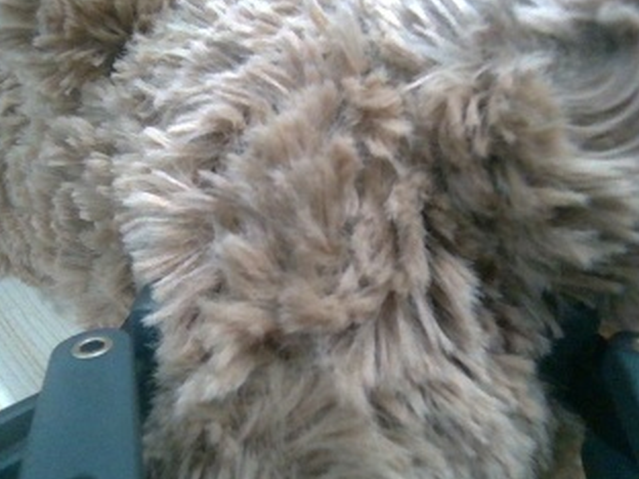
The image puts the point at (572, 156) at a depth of 2.6 inches.
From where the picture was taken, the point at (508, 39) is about 2.7 inches away.
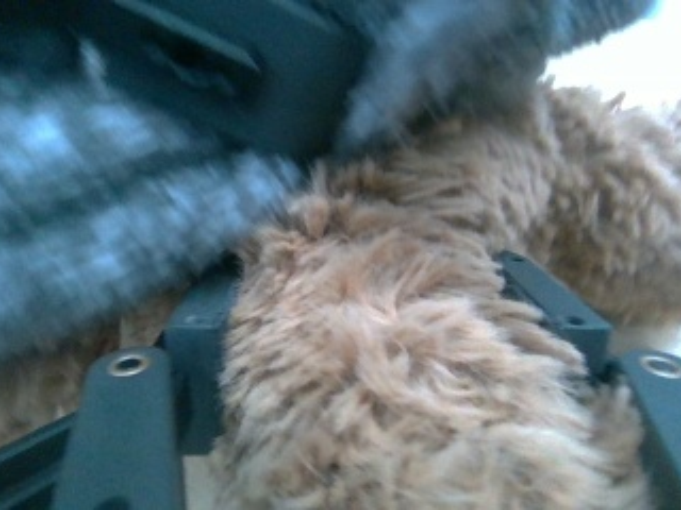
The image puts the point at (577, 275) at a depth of 4.4 inches.
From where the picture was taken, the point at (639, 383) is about 2.5 inches away.
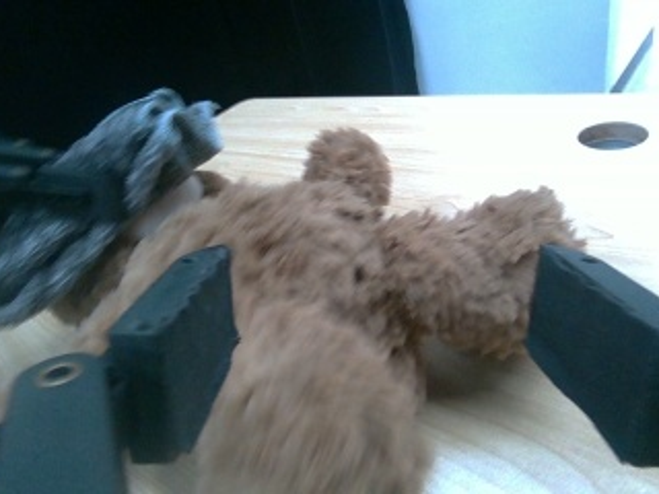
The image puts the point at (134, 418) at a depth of 2.6 inches.
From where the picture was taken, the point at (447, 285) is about 7.2 inches away.
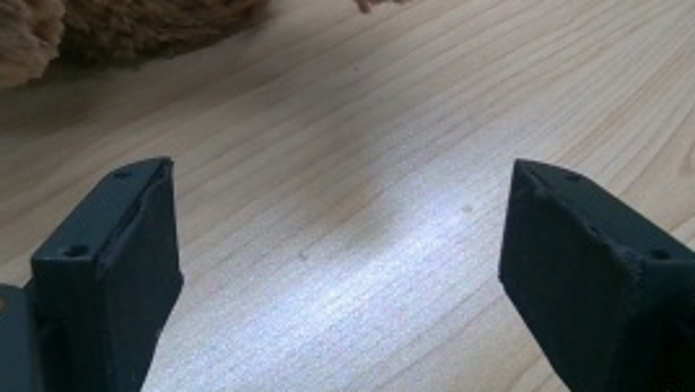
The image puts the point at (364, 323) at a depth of 6.1 inches.
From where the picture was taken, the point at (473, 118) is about 8.2 inches away.
